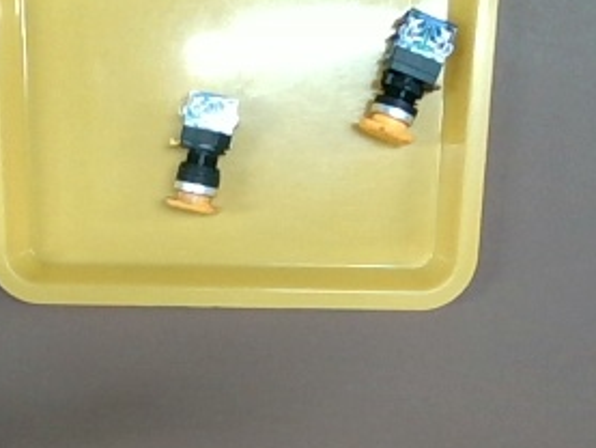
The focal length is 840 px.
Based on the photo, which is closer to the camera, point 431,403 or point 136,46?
point 136,46

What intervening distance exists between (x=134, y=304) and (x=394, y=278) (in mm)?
180

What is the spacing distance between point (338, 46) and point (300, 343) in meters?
0.205

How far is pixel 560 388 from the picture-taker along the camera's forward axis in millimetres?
608

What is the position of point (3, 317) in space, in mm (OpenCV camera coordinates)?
(-212, 67, 580)

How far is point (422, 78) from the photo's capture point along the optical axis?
0.552 meters

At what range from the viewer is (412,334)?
0.598m

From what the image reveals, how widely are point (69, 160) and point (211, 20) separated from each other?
5.29 inches

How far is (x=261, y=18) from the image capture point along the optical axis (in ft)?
1.870

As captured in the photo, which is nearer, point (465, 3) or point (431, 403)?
point (465, 3)

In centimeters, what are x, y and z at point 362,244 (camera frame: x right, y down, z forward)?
(4.4, 1.6, 59.1)

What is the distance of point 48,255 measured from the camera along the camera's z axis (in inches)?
22.77

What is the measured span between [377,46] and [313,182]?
98mm

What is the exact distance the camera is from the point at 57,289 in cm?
55.5

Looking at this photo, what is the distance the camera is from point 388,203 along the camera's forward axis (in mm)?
589

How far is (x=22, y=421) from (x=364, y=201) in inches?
11.60

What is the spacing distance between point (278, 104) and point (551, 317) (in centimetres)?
24.4

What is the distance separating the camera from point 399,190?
588 millimetres

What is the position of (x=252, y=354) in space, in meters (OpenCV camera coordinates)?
(-0.033, 0.094, 0.593)

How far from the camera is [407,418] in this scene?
0.605 meters
